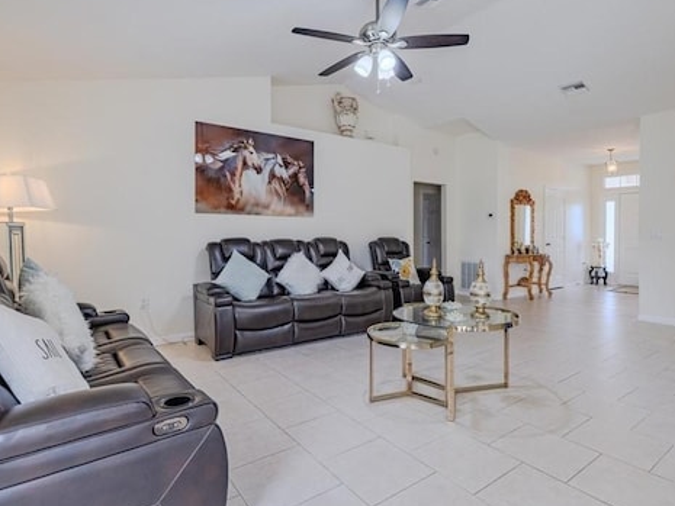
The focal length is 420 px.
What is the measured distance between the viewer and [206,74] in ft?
14.5

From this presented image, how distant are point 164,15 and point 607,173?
851cm

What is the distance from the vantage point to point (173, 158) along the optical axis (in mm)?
4364

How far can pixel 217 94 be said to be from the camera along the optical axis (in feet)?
15.0

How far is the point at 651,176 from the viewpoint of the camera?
16.5ft

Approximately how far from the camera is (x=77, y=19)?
293 centimetres

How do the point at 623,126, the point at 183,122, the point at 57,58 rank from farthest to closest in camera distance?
the point at 623,126 > the point at 183,122 > the point at 57,58

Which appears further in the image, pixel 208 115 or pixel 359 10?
pixel 208 115

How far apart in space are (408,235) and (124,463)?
540cm

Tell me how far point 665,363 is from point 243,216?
4343 millimetres

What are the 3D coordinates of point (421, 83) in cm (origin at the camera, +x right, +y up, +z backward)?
(111, 223, -536)

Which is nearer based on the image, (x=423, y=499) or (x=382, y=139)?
(x=423, y=499)

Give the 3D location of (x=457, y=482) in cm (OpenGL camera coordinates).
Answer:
(55, -103, -189)

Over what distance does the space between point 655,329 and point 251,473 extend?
15.8 ft

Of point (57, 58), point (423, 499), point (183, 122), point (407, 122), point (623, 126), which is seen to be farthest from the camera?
point (407, 122)

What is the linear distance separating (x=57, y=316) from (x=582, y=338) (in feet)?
14.9

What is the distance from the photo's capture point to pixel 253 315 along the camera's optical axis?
388 cm

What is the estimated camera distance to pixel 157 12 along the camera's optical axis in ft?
9.86

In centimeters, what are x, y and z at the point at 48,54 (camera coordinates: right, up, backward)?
(-224, 155, -334)

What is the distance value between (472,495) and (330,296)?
2.69 meters

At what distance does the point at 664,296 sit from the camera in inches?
196

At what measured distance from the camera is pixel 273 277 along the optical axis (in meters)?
4.55

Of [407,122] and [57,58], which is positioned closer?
[57,58]
